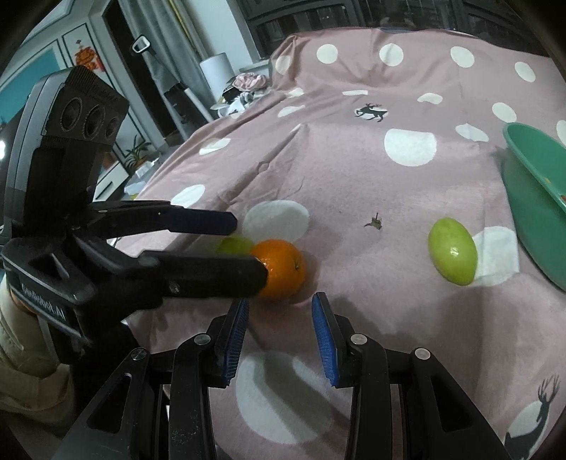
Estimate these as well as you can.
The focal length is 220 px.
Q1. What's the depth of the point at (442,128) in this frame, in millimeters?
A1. 253 mm

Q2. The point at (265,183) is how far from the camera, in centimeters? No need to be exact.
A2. 25 cm

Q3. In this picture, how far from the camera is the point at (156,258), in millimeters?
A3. 70 mm

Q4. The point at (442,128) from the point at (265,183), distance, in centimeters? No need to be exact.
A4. 31 cm

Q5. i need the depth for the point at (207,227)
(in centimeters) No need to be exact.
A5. 16 cm

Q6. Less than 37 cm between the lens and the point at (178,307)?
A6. yes

